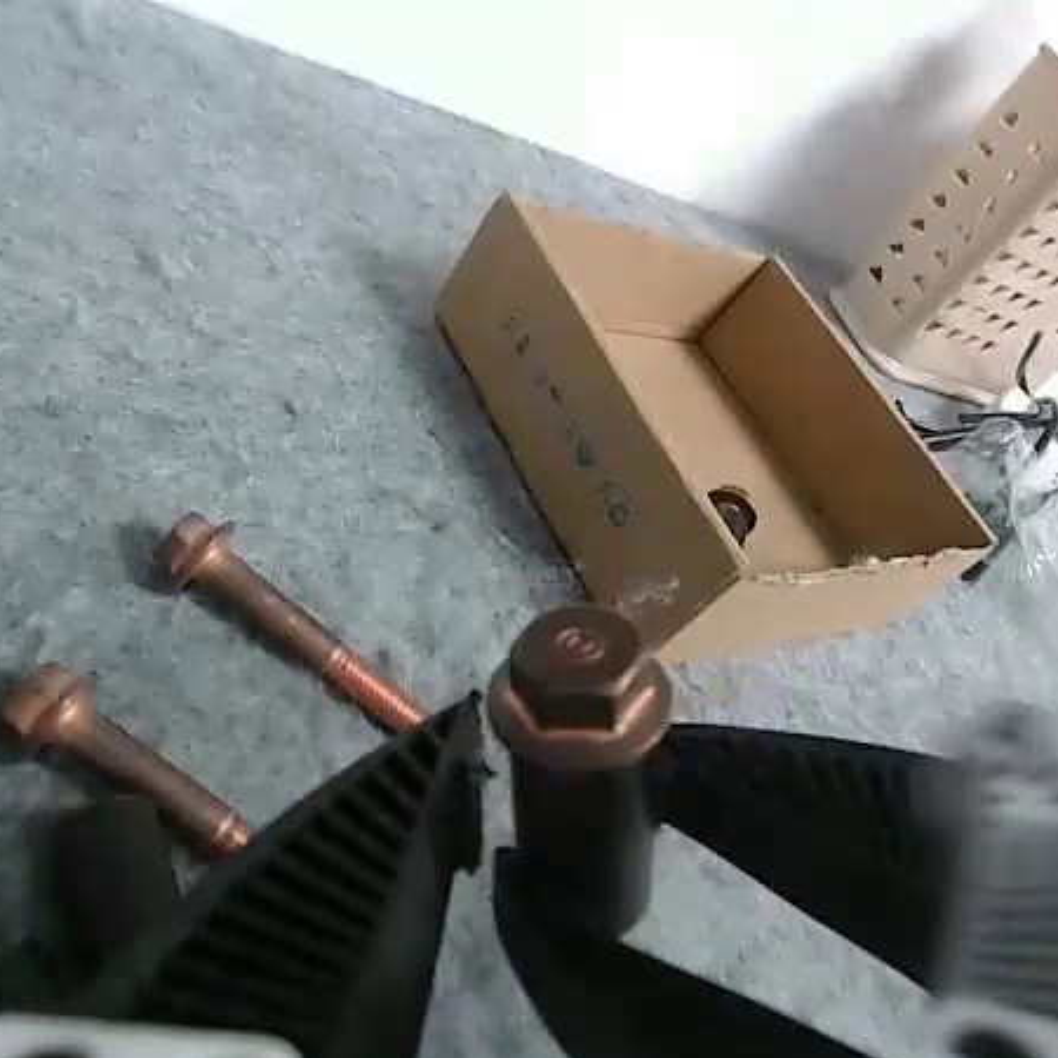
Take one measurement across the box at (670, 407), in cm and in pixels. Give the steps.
True span ≈ 18.5 cm
Edge pixels: (503, 195), (847, 631)
Span in the image = √((847 - 503)² + (631 - 195)²) = 555 px
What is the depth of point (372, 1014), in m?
0.087
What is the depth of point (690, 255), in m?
0.409
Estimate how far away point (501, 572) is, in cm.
30.2
